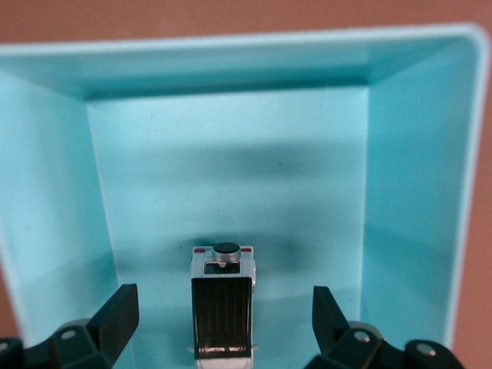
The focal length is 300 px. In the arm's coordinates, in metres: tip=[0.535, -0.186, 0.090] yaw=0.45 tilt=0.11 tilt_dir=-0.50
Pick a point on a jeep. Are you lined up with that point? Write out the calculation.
Jeep: pixel (221, 308)
Spot straight below the gripper: (227, 248)
Offset right in the image ≈ -0.005 m
Offset up in the image ≈ -0.035 m
Image right, in the arm's axes = (cos(yaw), sin(yaw)) = (cos(0.45), sin(0.45)) = (0.900, 0.435)
Image up, in the arm's axes = (-sin(yaw), cos(yaw)) = (-0.435, 0.900)
Move = offset right × image right + offset up × image up = -0.005 × (0.900, 0.435) + (-0.035) × (-0.435, 0.900) = (0.011, -0.034) m
New position = tip + move = (0.535, -0.186) + (0.011, -0.034) = (0.546, -0.220) m
Distance to move = √(0.011² + (-0.034)²) = 0.036 m
Lined up (within 0.02 m)? 0.036 ≥ 0.02, so no
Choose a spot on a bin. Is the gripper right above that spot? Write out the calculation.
Bin: pixel (419, 154)
Spot straight below the gripper: (227, 248)
Offset right in the image ≈ 0.121 m
Offset up in the image ≈ 0.071 m
Image right, in the arm's axes = (cos(yaw), sin(yaw)) = (cos(0.45), sin(0.45)) = (0.900, 0.435)
Image up, in the arm's axes = (-sin(yaw), cos(yaw)) = (-0.435, 0.900)
Move = offset right × image right + offset up × image up = 0.121 × (0.900, 0.435) + 0.071 × (-0.435, 0.900) = (0.078, 0.117) m
New position = tip + move = (0.535, -0.186) + (0.078, 0.117) = (0.613, -0.069) m
Distance to move = √(0.078² + 0.117²) = 0.141 m
Lined up (within 0.02 m)? 0.141 ≥ 0.02, so no
